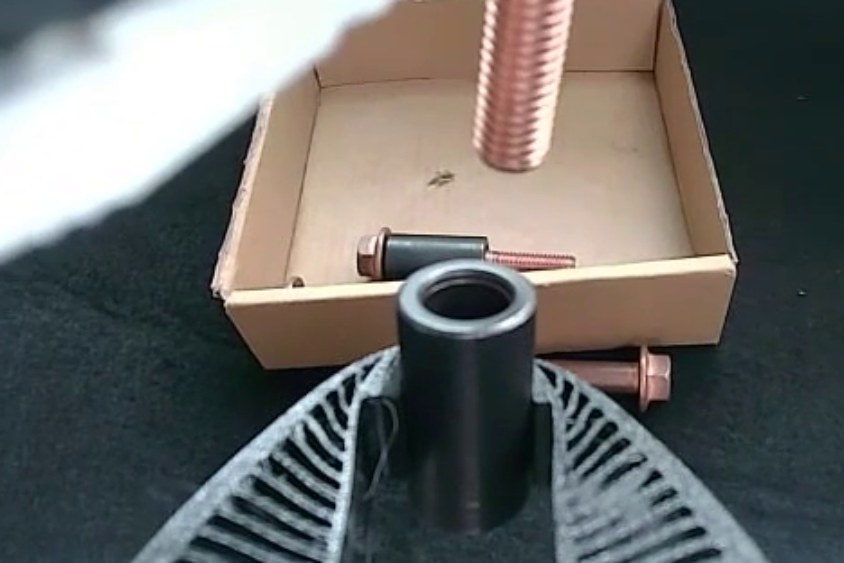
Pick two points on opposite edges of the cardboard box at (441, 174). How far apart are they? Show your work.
Physical size ≈ 15.8 cm
Opposite edges: (240, 186), (711, 159)
Apparent size = √((711 - 240)² + (186 - 159)²) = 472 px
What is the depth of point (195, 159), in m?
0.345
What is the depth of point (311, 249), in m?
0.306
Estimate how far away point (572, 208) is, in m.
0.310
